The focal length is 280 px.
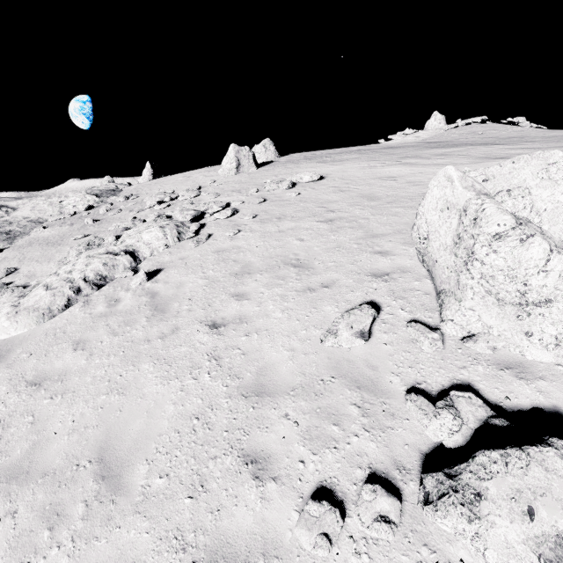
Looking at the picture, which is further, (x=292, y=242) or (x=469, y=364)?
(x=292, y=242)

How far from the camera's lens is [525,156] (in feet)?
22.9

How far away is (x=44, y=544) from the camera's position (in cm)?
375

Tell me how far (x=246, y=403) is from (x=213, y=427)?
641mm

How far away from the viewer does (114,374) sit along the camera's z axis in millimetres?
6062

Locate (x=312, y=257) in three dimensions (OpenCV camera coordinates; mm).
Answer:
(953, -738, 8586)

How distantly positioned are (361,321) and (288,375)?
5.74 ft

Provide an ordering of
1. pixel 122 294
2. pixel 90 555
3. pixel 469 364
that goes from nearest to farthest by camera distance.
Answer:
pixel 90 555, pixel 469 364, pixel 122 294

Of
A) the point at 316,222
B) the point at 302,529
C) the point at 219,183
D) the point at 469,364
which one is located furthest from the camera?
the point at 219,183

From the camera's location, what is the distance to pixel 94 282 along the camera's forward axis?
31.4 ft

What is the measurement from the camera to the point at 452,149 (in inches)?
753

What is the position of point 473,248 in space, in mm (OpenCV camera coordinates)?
(3158, -542, 4625)

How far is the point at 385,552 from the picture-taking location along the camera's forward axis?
3074 millimetres

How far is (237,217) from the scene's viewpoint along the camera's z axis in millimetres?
13156

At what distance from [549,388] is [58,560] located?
23.1 feet

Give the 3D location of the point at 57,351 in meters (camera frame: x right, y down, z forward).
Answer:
(-5.65, 1.77, 7.11)

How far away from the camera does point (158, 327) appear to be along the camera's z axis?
7113 millimetres

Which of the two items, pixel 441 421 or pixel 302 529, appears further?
pixel 441 421

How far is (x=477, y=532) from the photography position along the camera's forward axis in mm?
2766

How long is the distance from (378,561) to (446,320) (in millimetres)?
3801

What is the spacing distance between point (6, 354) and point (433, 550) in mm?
9970

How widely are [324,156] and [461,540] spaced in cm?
2631

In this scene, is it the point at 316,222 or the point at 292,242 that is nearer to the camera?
the point at 292,242
